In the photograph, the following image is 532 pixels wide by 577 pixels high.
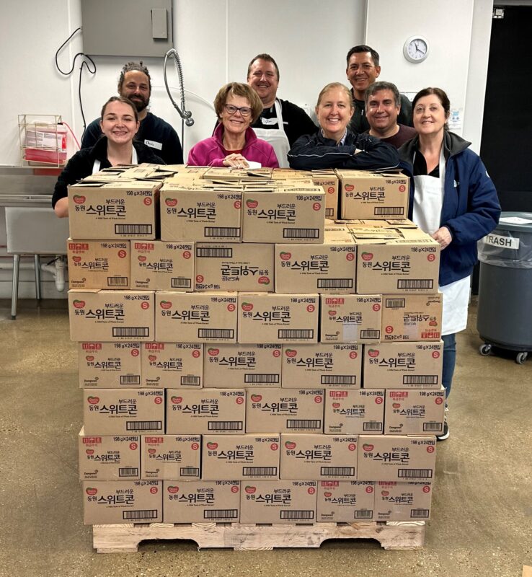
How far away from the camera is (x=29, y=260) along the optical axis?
5.06 meters

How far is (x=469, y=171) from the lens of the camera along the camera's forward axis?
260cm

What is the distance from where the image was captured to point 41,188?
4.49 m

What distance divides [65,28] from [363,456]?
391 cm

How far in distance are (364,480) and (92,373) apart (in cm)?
93

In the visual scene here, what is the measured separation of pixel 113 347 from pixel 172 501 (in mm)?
545

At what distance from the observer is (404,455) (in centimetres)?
206

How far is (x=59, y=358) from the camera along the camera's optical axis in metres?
3.85

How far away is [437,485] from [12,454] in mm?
1759

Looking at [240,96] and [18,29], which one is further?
[18,29]

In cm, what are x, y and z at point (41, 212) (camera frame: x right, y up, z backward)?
(-153, 52, -440)

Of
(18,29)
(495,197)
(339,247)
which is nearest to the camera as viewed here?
(339,247)

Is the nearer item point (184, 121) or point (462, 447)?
point (462, 447)

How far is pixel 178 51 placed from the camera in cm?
464

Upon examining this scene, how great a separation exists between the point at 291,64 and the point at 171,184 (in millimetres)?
2951

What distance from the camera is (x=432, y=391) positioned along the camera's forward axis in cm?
204

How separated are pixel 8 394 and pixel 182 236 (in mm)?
1888

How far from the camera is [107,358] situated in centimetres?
200

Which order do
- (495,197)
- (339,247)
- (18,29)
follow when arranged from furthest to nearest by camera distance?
(18,29), (495,197), (339,247)

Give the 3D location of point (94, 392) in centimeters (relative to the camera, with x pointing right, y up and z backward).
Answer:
(-53, -32, -201)

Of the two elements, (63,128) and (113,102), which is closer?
(113,102)

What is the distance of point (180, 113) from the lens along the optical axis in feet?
15.1

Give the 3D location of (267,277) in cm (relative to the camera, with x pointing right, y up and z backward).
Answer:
(1, 3, -197)
